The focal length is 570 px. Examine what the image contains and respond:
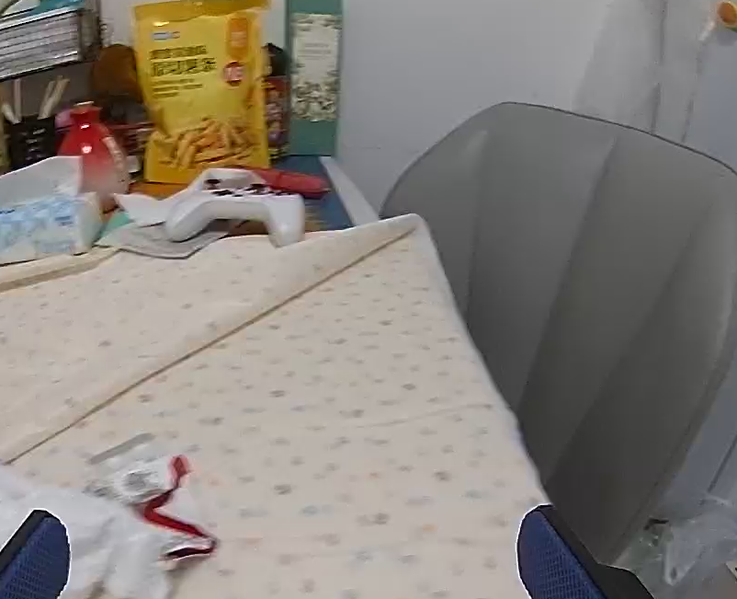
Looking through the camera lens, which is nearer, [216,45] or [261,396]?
[261,396]

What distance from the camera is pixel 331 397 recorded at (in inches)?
14.55

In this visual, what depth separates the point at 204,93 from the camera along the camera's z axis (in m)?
0.761

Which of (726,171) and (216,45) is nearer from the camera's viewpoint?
(726,171)

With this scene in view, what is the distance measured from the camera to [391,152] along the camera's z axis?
1.077 m

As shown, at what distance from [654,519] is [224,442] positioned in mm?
1028

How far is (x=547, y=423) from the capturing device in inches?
25.65

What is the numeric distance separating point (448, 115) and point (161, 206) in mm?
643

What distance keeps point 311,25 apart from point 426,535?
85.5 centimetres

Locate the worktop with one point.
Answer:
[335, 356]

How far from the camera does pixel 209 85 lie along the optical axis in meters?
0.758

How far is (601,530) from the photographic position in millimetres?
519

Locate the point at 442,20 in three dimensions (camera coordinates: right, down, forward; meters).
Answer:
(0.154, -0.530, 0.983)

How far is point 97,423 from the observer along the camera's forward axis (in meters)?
0.324

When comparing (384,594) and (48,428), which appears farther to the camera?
(48,428)

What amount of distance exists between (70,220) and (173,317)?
0.685 ft

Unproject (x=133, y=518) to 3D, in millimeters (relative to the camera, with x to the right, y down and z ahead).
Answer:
(-99, 93, 214)

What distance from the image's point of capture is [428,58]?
1010 mm
